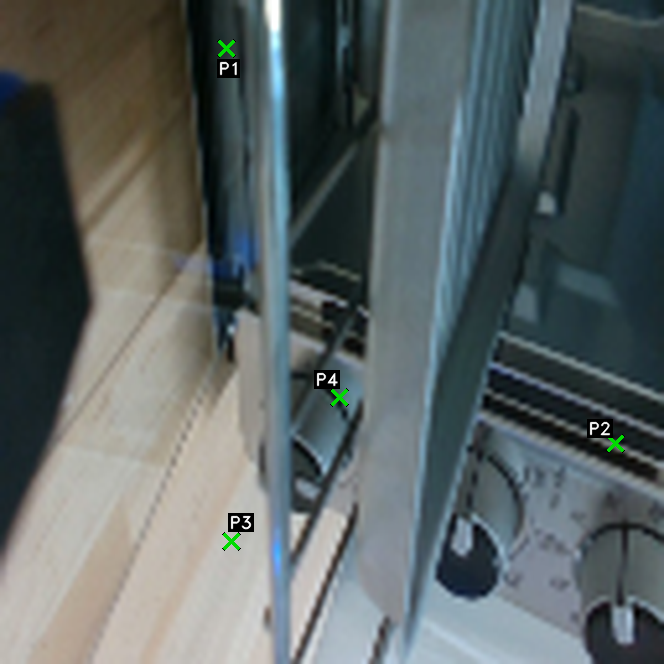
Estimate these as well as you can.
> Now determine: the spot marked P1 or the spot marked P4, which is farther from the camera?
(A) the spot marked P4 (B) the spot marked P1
A
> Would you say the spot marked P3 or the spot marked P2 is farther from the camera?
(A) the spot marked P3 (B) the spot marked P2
A
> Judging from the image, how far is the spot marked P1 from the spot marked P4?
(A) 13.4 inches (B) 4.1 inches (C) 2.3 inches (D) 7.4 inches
B
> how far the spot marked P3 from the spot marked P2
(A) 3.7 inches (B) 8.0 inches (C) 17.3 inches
B
